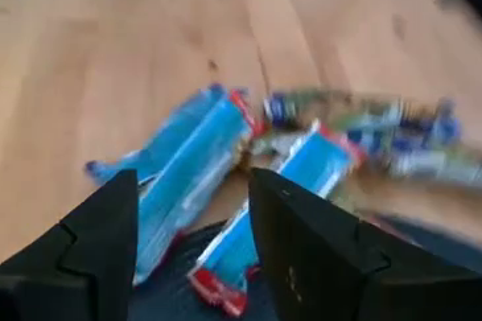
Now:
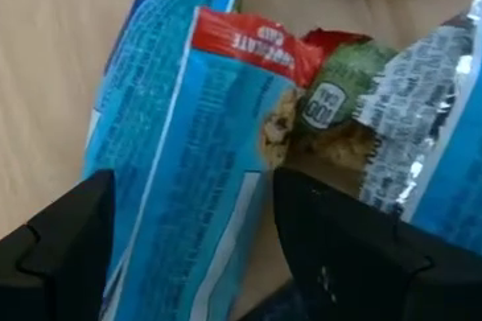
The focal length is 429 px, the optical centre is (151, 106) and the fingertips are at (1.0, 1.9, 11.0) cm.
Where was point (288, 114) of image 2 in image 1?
[246, 143]
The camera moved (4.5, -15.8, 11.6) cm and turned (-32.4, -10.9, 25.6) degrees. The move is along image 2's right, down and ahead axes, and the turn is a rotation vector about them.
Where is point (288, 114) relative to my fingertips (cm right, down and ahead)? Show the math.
Same point in image 1: (246, 143)
Lens distortion: small
With the camera's turn undone = (246, 143) rotated by (32.4, 10.9, -25.6) degrees = (305, -197)
Shift in y = -197 − 114 = -311 px
Pixels from centre = -197 − 106 = -303 px
Depth = (focal length × move down − pixels from centre × move ahead) ÷ shift = (429 × (-15.8) − (-303) × 11.6) ÷ (-311) = (-6778.2 − (-3514.8)) ÷ (-311) = -3263.4 ÷ (-311) = 10.5 cm
Right of the camera = (x − centre x) × depth ÷ focal length = (288 − 151) × 10.5 ÷ 429 = 3.4 cm
Down from the camera = (y − centre y) × depth ÷ focal length = (114 − 106) × 10.5 ÷ 429 = 0.2 cm
Offset = (right, down, depth) − fingertips = (3.4, 0.2, 10.5) − (1.0, 1.9, 11.0) = (2.4, -1.7, -0.5) cm
Is that point where the fingertips would close? maybe
